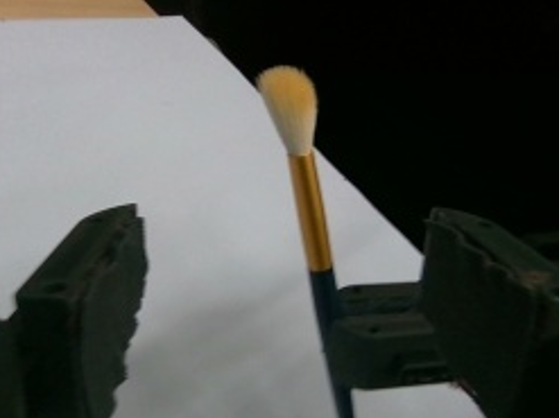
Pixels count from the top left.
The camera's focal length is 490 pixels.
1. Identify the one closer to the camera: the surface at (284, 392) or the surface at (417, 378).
The surface at (417, 378)
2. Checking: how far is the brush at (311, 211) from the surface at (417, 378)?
Approx. 63 mm
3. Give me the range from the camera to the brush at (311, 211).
Approx. 133 mm
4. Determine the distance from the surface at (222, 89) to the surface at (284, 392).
Approx. 293 mm
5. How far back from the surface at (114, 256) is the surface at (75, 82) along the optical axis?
Approx. 288 mm
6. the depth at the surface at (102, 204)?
Approx. 305 mm
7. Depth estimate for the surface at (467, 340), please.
Approx. 94 mm
